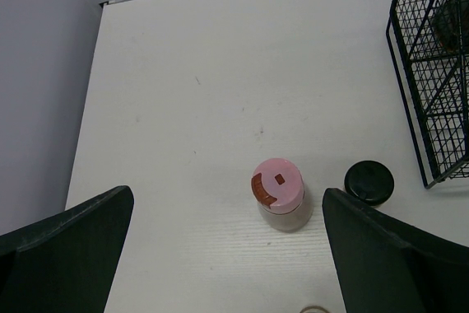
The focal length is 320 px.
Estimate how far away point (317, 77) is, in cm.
43.8
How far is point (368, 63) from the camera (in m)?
0.429
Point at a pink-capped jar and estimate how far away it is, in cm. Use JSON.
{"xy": [278, 189], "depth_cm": 28.9}
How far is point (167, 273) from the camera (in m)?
0.391
